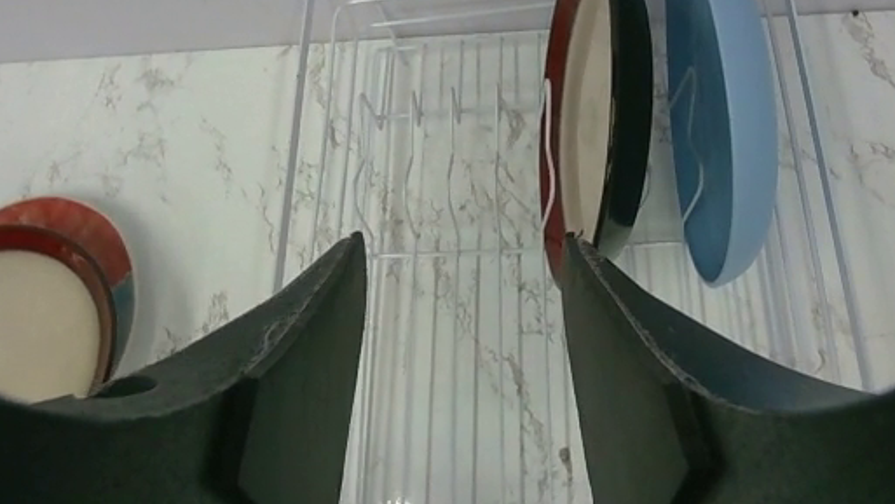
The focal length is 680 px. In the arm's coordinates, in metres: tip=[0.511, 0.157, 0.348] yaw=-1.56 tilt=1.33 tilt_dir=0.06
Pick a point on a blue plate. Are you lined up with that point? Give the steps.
Blue plate: pixel (721, 72)
Where the gripper would land if lowered straight down: (573, 413)
Error right in the picture ≈ 0.087 m
Error up in the picture ≈ 0.117 m
Picture right, in the arm's axes = (cos(yaw), sin(yaw)) = (cos(-1.56), sin(-1.56)) = (0.011, -1.000)
Picture up, in the arm's axes = (-sin(yaw), cos(yaw)) = (1.000, 0.011)
Move = error right × picture right + error up × picture up = 0.087 × (0.011, -1.000) + 0.117 × (1.000, 0.011) = (0.118, -0.086) m
New position = tip + move = (0.511, 0.157) + (0.118, -0.086) = (0.629, 0.071) m
Length of the move = √(0.118² + (-0.086)²) = 0.146 m
Lined up (within 0.02 m)? 0.146 ≥ 0.02, so no
